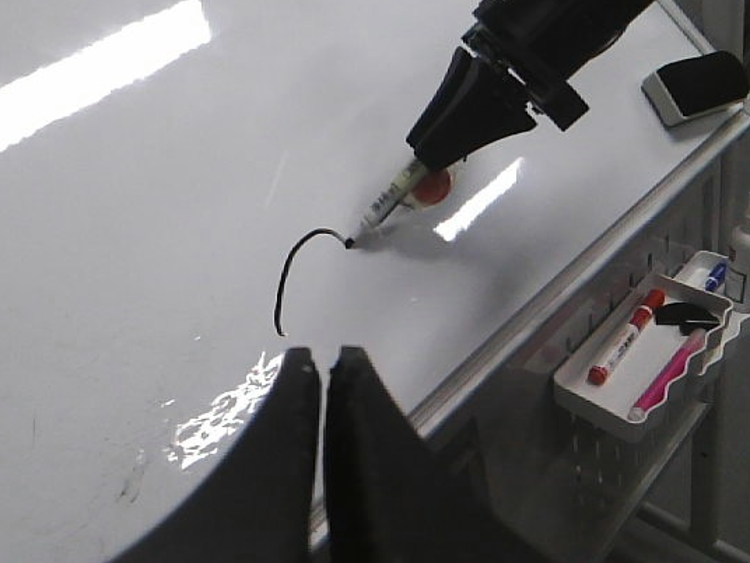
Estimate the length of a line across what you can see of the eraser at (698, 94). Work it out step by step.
Real size ≈ 5.8 cm
Opposite edges: (686, 59), (706, 116)
Size in pixels = √((706 − 686)² + (116 − 59)²) = 60 px
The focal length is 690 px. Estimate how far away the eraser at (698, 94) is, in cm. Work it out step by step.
Distance from the camera = focal length × real size / size in pixels = 690 × 5.8 / 60 = 66.7 cm
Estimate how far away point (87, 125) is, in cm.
42.9
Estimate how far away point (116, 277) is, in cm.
40.4
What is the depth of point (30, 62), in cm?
42.7
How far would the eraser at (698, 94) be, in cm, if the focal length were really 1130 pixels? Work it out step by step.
Distance from the camera = focal length × real size / size in pixels = 1130 × 5.8 / 60 = 109.2 cm
